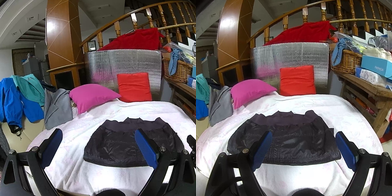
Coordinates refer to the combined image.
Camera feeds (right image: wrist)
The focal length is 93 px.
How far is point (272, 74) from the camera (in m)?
1.057
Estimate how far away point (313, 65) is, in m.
1.020
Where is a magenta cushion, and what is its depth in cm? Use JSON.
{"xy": [250, 90], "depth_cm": 62.6}
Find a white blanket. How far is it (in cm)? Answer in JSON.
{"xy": [331, 108], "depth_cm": 65.7}
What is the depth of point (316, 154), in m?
0.300
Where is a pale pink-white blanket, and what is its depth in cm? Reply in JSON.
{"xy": [295, 178], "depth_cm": 26.0}
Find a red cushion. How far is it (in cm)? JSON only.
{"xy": [297, 81], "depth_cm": 95.6}
